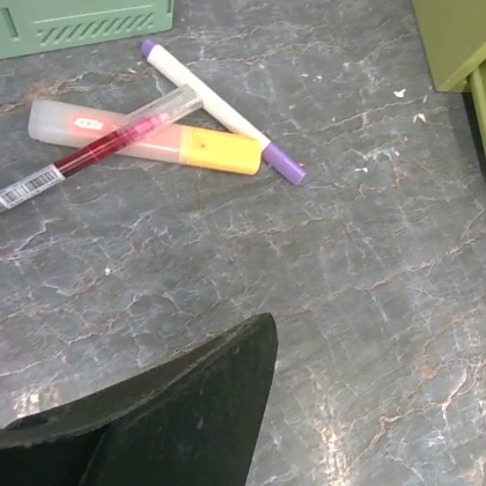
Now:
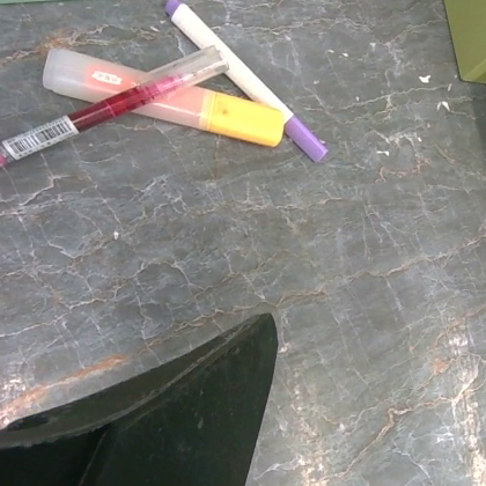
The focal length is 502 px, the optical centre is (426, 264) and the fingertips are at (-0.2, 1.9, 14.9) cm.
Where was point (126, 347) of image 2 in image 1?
[124, 376]
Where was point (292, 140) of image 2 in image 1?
[271, 166]
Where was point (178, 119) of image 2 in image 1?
[159, 156]
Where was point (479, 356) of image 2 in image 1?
[467, 360]
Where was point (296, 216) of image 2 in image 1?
[279, 239]
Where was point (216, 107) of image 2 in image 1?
[195, 141]
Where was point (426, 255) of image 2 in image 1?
[409, 266]
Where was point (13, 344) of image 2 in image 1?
[18, 381]
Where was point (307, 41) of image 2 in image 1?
[281, 67]
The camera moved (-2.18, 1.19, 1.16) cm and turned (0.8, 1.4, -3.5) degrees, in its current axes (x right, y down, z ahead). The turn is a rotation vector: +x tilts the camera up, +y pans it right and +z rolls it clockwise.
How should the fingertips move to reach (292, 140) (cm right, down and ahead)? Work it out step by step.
Match in image 1: (271, 166)
Lens distortion: small
Without the rotation = (271, 166) rotated by (-0.8, -1.4, 3.5) degrees = (264, 163)
Parallax in x = 264 - 292 = -28 px
Pixels from centre = 264 - 426 = -162 px
Depth = (focal length × move right - pixels from centre × move ahead) / parallax = (502 × (-2.18) - (-162) × 1.16) / (-28) = (-1094.36 - (-187.92)) / (-28) = -906.44 / (-28) = 32.4 cm
Right of the camera = (x - centre x) × depth / focal length = (292 - 426) × 32.4 / 502 = -8.6 cm
Down from the camera = (y - centre y) × depth / focal length = (140 - 264) × 32.4 / 502 = -8.0 cm
From the fingertips = (right, down, depth) - fingertips = (-8.6, -8.0, 32.4) - (-0.2, 1.9, 14.9) = (-8.4, -9.9, 17.5) cm
Is that point where the fingertips would close? no
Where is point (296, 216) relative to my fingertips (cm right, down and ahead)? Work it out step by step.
Match in image 1: (279, 239)
Lens distortion: small
Without the rotation = (279, 239) rotated by (-0.8, -1.4, 3.5) degrees = (267, 236)
Parallax in x = 267 - 296 = -29 px
Pixels from centre = 267 - 426 = -159 px
Depth = (focal length × move right - pixels from centre × move ahead) / parallax = (502 × (-2.18) - (-159) × 1.16) / (-29) = (-1094.36 - (-184.44)) / (-29) = -909.92 / (-29) = 31.4 cm
Right of the camera = (x - centre x) × depth / focal length = (296 - 426) × 31.4 / 502 = -8.1 cm
Down from the camera = (y - centre y) × depth / focal length = (216 - 264) × 31.4 / 502 = -3.0 cm
From the fingertips = (right, down, depth) - fingertips = (-8.1, -3.0, 31.4) - (-0.2, 1.9, 14.9) = (-7.9, -4.9, 16.5) cm
Is that point where the fingertips would close? no
